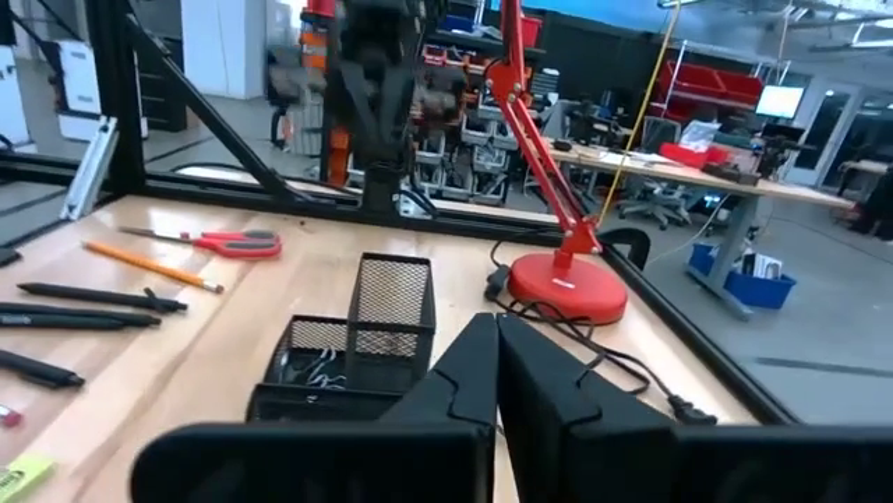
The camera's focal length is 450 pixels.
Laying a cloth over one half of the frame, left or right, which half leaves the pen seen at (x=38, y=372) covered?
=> left
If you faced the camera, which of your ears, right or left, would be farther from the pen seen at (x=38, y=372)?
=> left
